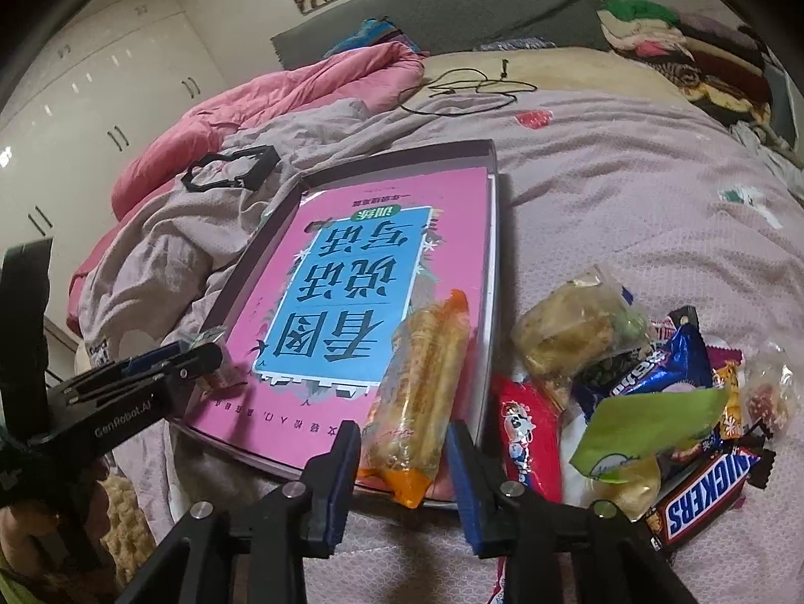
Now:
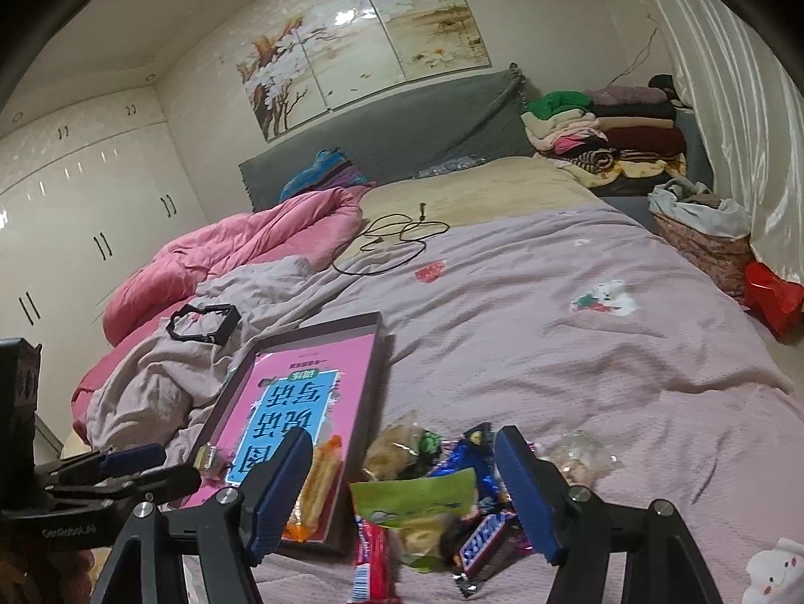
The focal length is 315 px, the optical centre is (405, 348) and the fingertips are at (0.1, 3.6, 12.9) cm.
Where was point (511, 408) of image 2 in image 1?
[707, 294]
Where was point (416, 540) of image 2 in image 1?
[636, 500]
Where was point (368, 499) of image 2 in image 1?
[603, 431]
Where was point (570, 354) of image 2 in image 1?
[747, 247]
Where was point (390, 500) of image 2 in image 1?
[640, 433]
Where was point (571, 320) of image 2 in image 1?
[732, 209]
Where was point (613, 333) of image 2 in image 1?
[773, 242]
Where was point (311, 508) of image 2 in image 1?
[425, 432]
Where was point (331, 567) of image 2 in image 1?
[447, 535]
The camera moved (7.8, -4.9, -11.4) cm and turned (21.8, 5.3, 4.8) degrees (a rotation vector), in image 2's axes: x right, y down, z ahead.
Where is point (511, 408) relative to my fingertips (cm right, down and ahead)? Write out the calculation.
Same point in image 1: (707, 294)
Lens distortion: too large to triangulate
Depth ~ 25.7 cm
Right of the camera ~ 9.1 cm
Down from the camera ~ 5.2 cm
Offset = (right, down, depth) - fingertips = (9.1, 5.2, 25.7) - (0.1, 3.6, 12.9) = (9.0, 1.6, 12.8) cm
Would the fingertips close on that exact spot? no
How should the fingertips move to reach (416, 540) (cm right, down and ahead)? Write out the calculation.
Same point in image 1: (636, 500)
Lens distortion: too large to triangulate
Depth ~ 18.1 cm
Right of the camera ~ 0.7 cm
Down from the camera ~ 12.8 cm
Offset = (right, down, depth) - fingertips = (0.7, 12.8, 18.1) - (0.1, 3.6, 12.9) = (0.6, 9.2, 5.2) cm
Would the fingertips close on that exact spot? no
